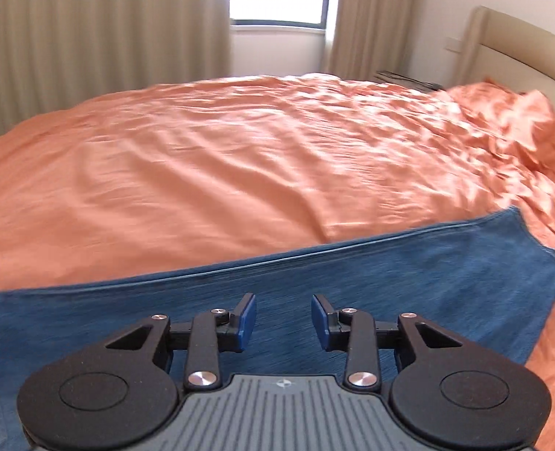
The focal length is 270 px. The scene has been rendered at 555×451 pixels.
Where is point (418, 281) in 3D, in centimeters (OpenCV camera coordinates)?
(14.1, 5.5, 24.4)

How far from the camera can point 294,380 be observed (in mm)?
59

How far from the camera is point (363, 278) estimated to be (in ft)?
0.790

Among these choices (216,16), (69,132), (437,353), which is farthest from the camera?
(216,16)

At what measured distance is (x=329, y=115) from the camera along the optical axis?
536mm

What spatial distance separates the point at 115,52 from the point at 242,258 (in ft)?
4.020

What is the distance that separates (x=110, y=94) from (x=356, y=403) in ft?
2.951

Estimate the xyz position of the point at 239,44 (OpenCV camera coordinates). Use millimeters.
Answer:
(-202, -945, 1190)

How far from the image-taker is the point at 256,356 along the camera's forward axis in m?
0.184

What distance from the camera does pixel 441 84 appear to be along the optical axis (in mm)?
1308

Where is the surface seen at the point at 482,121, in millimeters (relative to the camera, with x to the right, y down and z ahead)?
(716, -372, 708)

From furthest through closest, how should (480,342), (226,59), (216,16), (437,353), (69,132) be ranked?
(226,59), (216,16), (69,132), (480,342), (437,353)

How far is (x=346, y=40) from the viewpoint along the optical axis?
1.232m

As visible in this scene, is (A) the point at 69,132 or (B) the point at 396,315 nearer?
(B) the point at 396,315

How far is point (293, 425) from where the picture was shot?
1.77 inches

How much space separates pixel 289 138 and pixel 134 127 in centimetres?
29.6

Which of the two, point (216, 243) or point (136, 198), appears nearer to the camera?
point (216, 243)

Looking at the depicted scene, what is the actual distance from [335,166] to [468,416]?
366 mm

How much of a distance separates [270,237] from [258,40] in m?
1.374

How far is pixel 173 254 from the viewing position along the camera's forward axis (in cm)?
24.8

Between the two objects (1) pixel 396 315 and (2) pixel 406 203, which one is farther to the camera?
(2) pixel 406 203

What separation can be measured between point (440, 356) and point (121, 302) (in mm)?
227

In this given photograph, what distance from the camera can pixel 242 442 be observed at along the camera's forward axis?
0.132 ft
